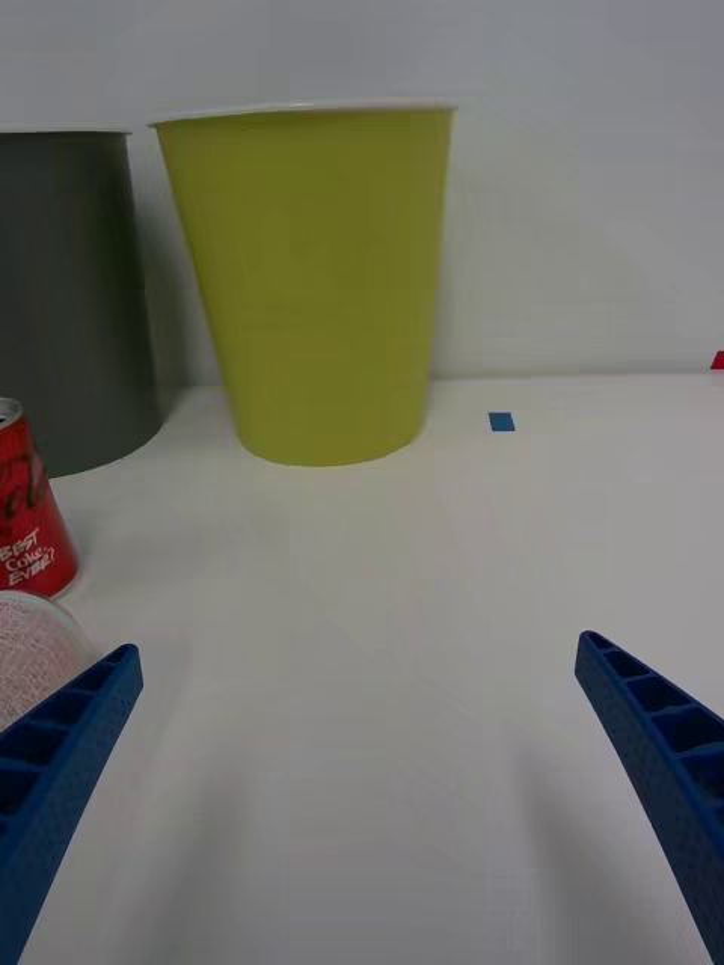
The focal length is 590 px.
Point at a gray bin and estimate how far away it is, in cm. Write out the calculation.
Pixel: (70, 296)
Opposite edges: (46, 132), (88, 467)
Apparent size = √((88 − 46)² + (467 − 132)²) = 338 px
True size ≈ 22.6 cm
Distance = focal length × true size / apparent size = 590 × 22.6 / 338 = 39.4 cm
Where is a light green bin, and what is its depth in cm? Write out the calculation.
Pixel: (315, 281)
Opposite edges: (303, 109), (313, 466)
Apparent size = √((313 − 303)² + (466 − 109)²) = 357 px
True size ≈ 22.8 cm
Distance = focal length × true size / apparent size = 590 × 22.8 / 357 = 37.7 cm
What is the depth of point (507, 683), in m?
0.262
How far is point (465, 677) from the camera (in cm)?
26.5
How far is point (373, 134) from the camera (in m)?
0.325
